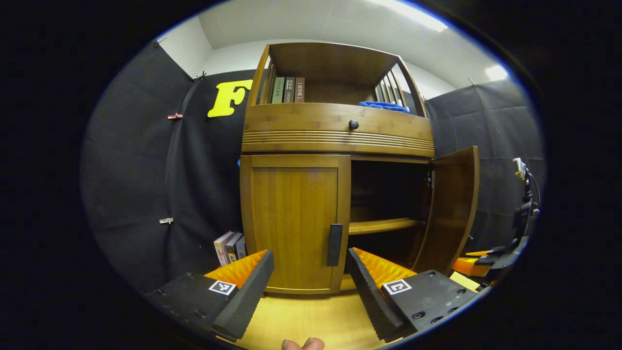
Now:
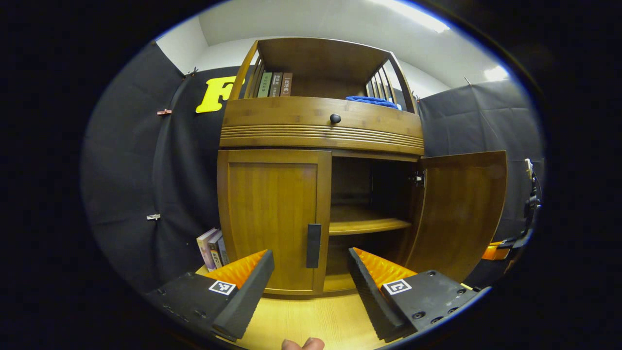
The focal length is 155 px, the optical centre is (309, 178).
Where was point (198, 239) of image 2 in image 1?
[215, 242]
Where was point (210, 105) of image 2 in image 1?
[222, 109]
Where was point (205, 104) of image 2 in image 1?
[217, 109]
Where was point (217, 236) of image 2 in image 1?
[235, 239]
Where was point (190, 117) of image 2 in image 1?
[201, 122]
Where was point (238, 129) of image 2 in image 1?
[260, 134]
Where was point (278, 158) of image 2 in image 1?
[300, 162]
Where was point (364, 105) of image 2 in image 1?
[378, 111]
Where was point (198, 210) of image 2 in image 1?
[212, 214]
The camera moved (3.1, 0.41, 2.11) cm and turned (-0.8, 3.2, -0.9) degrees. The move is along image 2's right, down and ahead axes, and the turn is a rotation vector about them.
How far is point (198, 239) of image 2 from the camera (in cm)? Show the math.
In image 1: (215, 242)
Lens distortion: too large to triangulate
Depth by eye: about 45.6 cm
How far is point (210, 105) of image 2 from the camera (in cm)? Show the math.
In image 1: (222, 109)
Lens distortion: too large to triangulate
Depth by eye: about 70.5 cm
